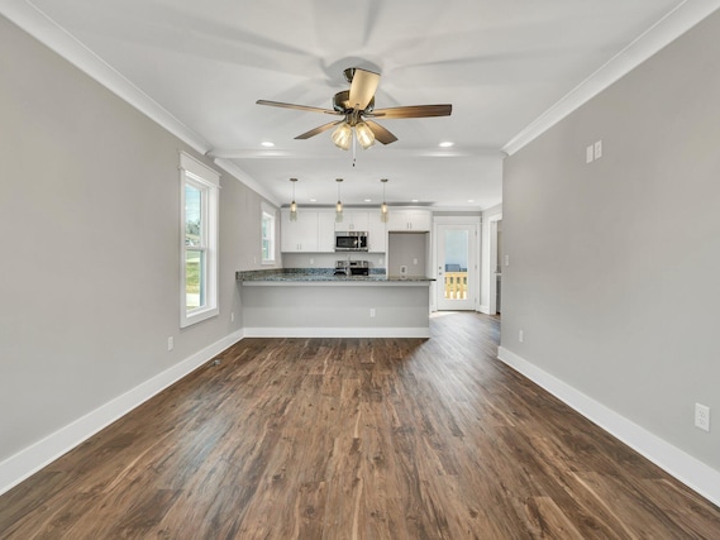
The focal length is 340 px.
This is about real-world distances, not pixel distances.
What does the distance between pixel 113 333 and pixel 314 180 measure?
358 cm

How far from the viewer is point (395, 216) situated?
725 centimetres

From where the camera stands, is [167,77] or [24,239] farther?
[167,77]

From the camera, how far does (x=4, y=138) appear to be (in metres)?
1.62

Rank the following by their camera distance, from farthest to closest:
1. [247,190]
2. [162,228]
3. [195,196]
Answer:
1. [247,190]
2. [195,196]
3. [162,228]

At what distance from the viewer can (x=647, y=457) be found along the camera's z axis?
195 cm

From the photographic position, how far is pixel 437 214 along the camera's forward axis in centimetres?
766

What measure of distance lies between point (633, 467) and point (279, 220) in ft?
21.5

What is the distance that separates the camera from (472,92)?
2.59 meters

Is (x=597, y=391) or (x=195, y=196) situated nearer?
(x=597, y=391)

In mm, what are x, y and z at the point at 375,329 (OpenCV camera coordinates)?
(229, 908, 5112)

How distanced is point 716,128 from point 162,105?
142 inches

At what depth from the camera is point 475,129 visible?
10.8 feet

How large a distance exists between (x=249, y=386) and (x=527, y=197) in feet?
10.7

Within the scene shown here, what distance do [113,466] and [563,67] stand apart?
3683mm

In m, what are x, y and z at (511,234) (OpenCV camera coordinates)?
(1.68, -0.39, 3.72)

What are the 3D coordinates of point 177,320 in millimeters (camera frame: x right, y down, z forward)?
(-1753, 487, 3201)

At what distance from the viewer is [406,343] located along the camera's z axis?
4800mm

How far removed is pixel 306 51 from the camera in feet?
6.84

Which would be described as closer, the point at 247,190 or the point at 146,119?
the point at 146,119

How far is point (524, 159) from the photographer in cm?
346

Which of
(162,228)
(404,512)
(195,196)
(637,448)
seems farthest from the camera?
(195,196)

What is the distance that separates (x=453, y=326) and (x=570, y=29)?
15.5ft
